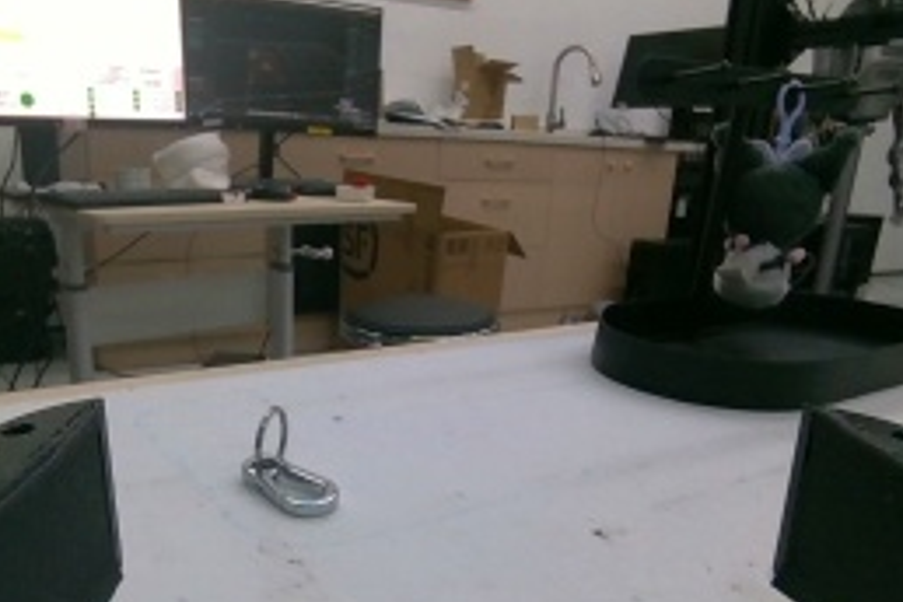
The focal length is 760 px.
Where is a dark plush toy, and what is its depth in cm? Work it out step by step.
Pixel: (782, 190)
Endpoints: (724, 298), (801, 141)
Apparent size = √((801 − 724)² + (298 − 141)²) = 175 px
Real size ≈ 12.1 cm
Distance from the camera = focal length × real size / apparent size = 760 × 12.1 / 175 = 52.5 cm
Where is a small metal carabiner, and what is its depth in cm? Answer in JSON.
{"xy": [302, 491], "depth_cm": 30.5}
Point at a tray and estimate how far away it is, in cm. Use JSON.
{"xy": [806, 372], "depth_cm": 42.7}
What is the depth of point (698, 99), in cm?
49.9
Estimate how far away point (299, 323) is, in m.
2.679
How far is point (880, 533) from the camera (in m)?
0.073
